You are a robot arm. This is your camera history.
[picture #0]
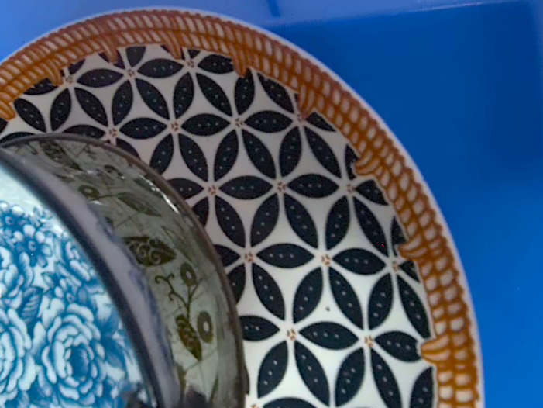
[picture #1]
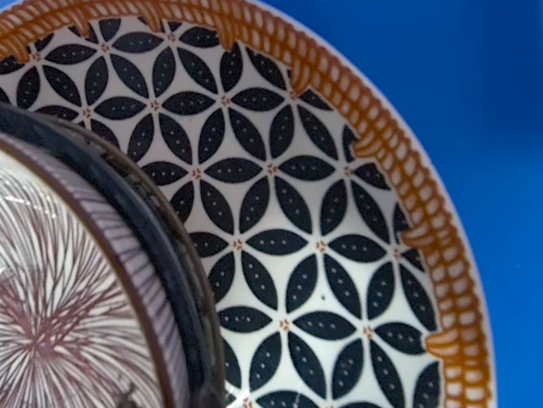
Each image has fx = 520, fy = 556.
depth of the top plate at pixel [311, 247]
about 17.1 cm
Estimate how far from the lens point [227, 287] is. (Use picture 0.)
about 16.8 cm
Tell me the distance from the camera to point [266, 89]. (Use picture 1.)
about 15.9 cm
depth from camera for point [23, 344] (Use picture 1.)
about 14.0 cm
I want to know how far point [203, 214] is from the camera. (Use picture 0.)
about 19.3 cm
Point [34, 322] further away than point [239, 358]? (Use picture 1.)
nope
